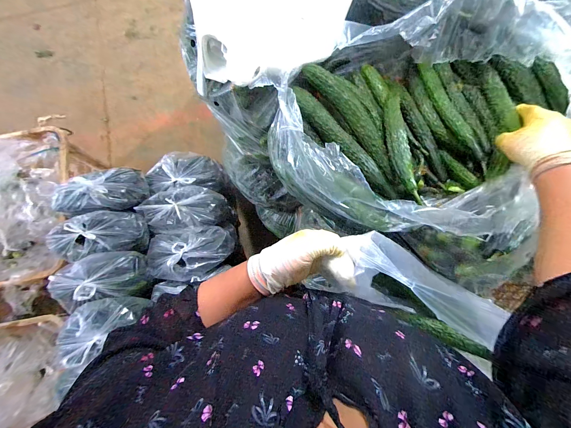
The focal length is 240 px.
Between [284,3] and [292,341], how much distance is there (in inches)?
24.44

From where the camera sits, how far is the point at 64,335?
2.679ft

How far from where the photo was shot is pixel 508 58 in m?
0.434

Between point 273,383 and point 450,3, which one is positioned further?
point 450,3

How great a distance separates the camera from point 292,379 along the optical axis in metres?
0.204

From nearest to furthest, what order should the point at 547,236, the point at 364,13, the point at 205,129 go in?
the point at 547,236, the point at 364,13, the point at 205,129

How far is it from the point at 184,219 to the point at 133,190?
0.786 feet

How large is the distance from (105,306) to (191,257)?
0.303 meters

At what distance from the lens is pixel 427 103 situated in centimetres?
52.6

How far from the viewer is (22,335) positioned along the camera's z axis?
890 mm

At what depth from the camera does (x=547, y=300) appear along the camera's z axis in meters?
0.260

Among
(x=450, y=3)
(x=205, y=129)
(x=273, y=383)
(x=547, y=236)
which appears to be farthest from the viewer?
(x=205, y=129)

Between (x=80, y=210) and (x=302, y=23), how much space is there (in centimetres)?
96.7

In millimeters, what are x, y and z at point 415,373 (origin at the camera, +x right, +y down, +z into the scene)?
(114, 140, 212)

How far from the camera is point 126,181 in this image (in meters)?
1.011

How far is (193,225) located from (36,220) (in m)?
0.622

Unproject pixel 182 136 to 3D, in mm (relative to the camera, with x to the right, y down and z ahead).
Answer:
(-652, -489, 1529)

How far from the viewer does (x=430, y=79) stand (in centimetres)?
53.2

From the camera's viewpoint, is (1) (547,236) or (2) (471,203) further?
(2) (471,203)

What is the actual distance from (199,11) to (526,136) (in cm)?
60.2

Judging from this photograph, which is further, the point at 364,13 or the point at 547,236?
the point at 364,13

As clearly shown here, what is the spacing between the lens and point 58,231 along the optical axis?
0.859 metres

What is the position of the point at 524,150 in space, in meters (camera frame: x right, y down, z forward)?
(0.332, -0.088, 0.337)
